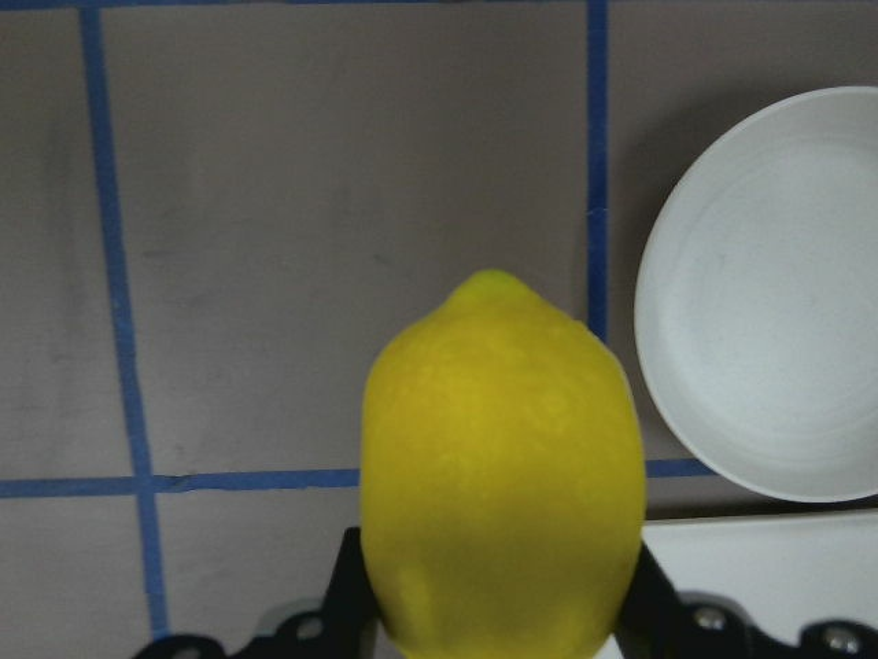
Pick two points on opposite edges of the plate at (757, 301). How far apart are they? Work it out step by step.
Physical span: about 18.0 cm
Edges: (756, 114), (756, 490)
Span in the image = 490 - 114 = 376 px
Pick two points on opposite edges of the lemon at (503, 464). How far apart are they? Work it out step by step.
Physical span: about 5.8 cm
Edges: (362, 464), (642, 464)
Span in the image = 642 - 362 = 280 px
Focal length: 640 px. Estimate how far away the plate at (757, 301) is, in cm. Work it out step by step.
Distance = focal length * physical span / span in the image = 640 * 18.0 / 376 = 30.6 cm
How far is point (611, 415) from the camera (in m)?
0.127
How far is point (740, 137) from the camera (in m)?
0.290
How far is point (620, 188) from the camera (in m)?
0.316
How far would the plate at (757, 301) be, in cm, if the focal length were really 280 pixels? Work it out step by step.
Distance = focal length * physical span / span in the image = 280 * 18.0 / 376 = 13.4 cm
